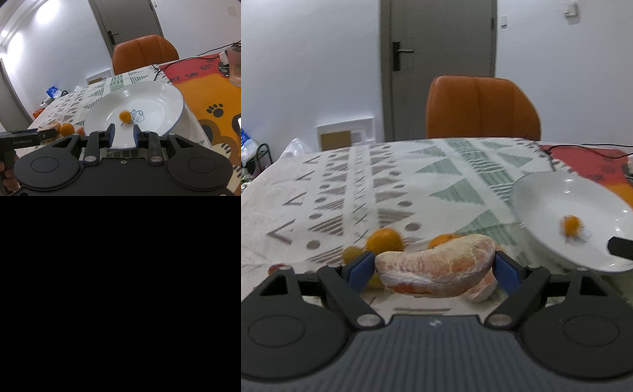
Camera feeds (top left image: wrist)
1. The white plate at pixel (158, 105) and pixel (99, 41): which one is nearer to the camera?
the white plate at pixel (158, 105)
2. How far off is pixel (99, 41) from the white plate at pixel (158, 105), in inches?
64.7 inches
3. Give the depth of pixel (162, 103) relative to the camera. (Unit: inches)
9.2 inches
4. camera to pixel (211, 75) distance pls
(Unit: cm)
28.3 centimetres
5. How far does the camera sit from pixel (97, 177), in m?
0.043 metres
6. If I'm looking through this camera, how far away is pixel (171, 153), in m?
0.068 metres
